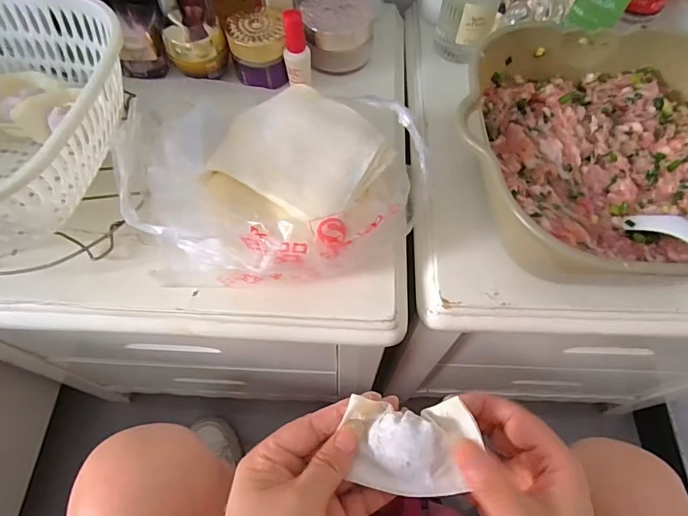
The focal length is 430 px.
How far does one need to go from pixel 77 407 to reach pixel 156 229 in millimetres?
578

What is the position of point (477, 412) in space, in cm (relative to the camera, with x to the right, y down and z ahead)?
(8.4, 9.7, 26.3)

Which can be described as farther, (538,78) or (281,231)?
(538,78)

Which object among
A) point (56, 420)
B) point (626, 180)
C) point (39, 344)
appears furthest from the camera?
point (56, 420)

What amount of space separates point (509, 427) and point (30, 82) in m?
0.428

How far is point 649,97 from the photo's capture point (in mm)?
346

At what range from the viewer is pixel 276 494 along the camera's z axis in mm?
211

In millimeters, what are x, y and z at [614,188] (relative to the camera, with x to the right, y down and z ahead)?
(194, -49, 303)

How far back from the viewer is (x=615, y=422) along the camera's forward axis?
2.424 feet

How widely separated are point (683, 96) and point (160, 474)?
1.608 ft

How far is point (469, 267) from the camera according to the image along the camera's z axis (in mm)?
331

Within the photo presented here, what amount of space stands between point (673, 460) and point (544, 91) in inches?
26.33

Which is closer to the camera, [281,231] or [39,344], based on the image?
[281,231]

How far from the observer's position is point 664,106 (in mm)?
344

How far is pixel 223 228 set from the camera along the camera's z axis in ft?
0.952

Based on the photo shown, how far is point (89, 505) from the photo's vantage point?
25.7 centimetres

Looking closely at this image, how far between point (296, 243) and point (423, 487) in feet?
0.537

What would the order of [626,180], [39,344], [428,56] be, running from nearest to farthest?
[626,180] < [428,56] < [39,344]

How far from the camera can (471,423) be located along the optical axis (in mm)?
245

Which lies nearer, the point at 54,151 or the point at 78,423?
the point at 54,151

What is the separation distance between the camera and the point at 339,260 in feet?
0.949

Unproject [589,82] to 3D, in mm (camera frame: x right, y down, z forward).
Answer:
(211, -150, 368)

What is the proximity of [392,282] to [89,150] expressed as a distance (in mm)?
224
